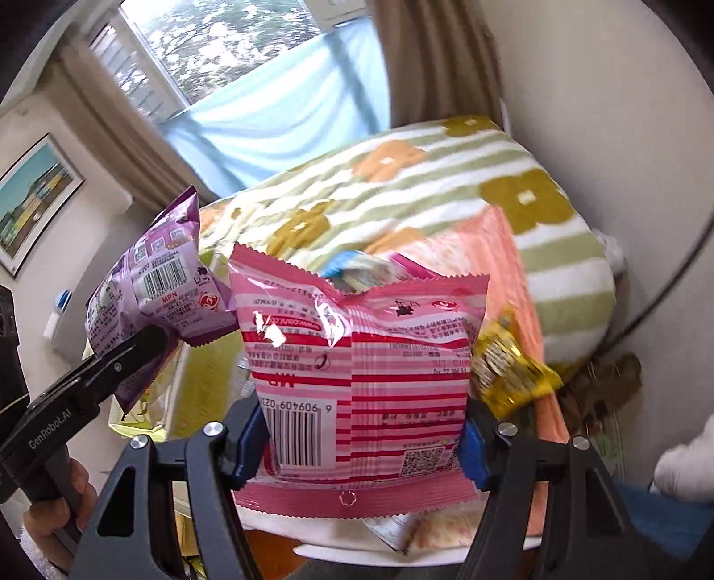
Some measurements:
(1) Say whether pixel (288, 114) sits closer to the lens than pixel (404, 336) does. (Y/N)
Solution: N
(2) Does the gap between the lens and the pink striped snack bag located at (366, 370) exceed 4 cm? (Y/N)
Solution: Y
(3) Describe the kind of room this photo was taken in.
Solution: It looks like a bedroom, with a bed beside a curtained window.
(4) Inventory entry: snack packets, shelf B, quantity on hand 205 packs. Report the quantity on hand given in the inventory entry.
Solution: The quantity on hand is 205 packs.
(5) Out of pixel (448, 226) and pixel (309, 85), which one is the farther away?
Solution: pixel (309, 85)
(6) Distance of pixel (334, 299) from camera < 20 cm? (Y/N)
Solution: Y
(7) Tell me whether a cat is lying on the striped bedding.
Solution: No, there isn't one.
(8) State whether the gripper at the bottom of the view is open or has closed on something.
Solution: The gripper is closed on a pink striped packet.
